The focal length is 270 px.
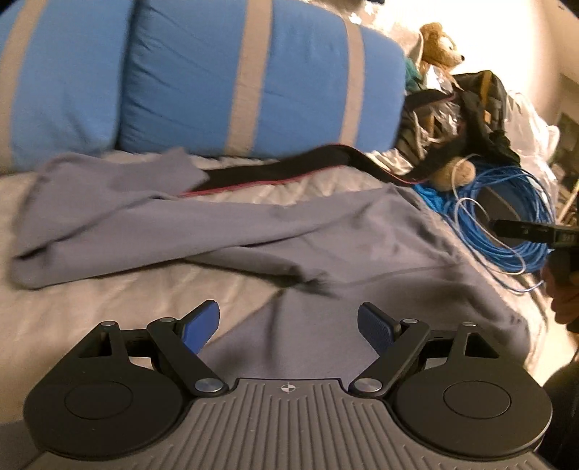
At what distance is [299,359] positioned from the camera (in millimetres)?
181

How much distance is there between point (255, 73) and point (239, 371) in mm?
395

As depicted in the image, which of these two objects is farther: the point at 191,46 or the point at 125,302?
the point at 191,46

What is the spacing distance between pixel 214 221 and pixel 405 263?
0.749 ft

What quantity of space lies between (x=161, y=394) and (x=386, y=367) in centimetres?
5.9

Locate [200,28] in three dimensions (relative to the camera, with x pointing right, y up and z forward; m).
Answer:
(-0.126, 0.313, 0.281)

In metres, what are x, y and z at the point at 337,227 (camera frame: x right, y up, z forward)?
(0.063, 0.021, 0.336)

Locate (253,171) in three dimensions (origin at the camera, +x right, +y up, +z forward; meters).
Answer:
(-0.050, 0.107, 0.386)

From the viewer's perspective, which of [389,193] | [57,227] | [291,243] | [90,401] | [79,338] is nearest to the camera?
[90,401]

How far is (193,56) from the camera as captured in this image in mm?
298

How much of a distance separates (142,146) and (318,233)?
28.3 centimetres

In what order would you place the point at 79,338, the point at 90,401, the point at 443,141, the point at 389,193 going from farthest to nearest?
the point at 443,141
the point at 389,193
the point at 79,338
the point at 90,401

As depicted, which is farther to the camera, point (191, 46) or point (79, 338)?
point (191, 46)

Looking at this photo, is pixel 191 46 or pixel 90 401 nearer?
pixel 90 401

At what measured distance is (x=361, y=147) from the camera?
519 millimetres

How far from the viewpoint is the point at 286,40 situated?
34.9 centimetres

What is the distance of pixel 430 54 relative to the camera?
0.674m

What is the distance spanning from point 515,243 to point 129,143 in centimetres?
78.4

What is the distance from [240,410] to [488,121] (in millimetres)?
1141

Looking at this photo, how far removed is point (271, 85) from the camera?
373 millimetres

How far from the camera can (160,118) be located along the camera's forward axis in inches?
12.78

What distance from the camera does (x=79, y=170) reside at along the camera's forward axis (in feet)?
0.719

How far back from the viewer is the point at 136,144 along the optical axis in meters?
0.332
